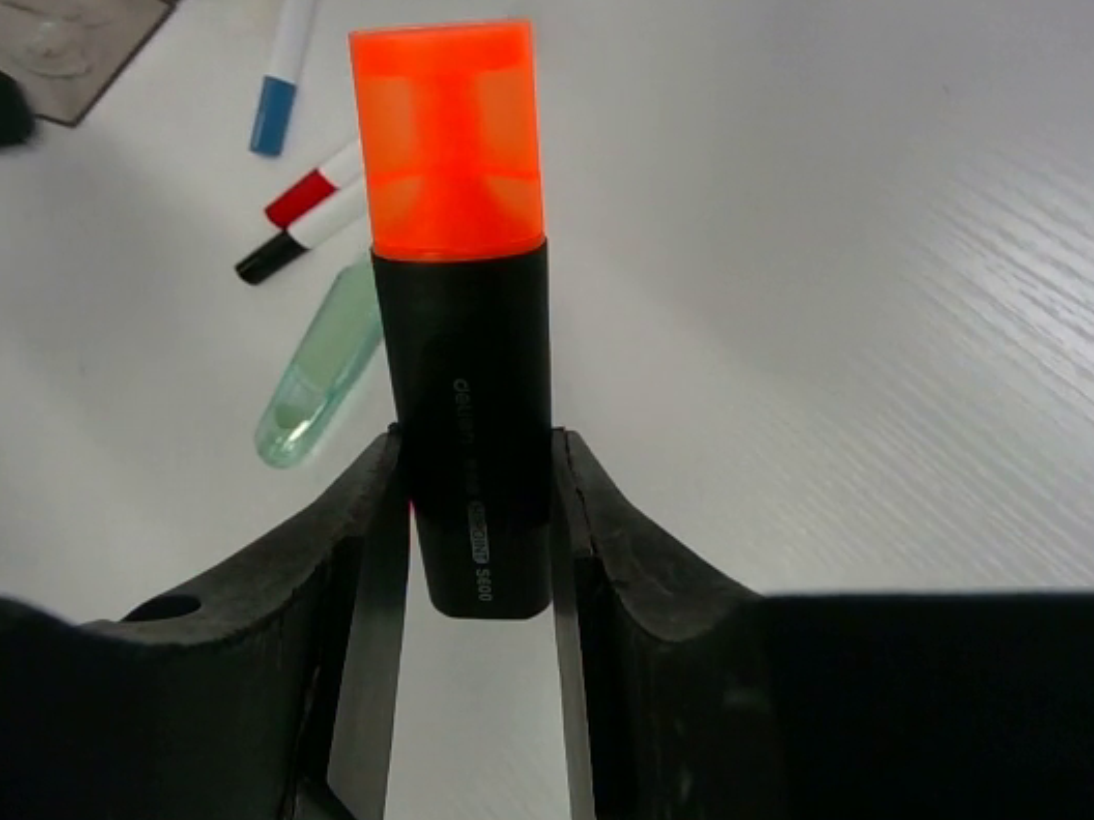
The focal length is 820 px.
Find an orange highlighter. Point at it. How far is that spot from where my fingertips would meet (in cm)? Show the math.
Where the fingertips would meet: at (482, 449), depth ≈ 14.9 cm
Orange highlighter: at (446, 94), depth ≈ 11.0 cm
Ahead = object depth - fingertip depth = 11.0 - 14.9 = -3.9 cm
Right of the fingertips ≈ -0.4 cm
Down from the fingertips ≈ -5.3 cm
Straight-line distance = sqrt(ahead^2 + right^2 + down^2) = sqrt((-3.9)^2 + (-0.4)^2 + (-5.3)^2) = 6.6 cm
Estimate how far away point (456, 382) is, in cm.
12.8
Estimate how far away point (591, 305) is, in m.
0.281
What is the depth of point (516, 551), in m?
0.144
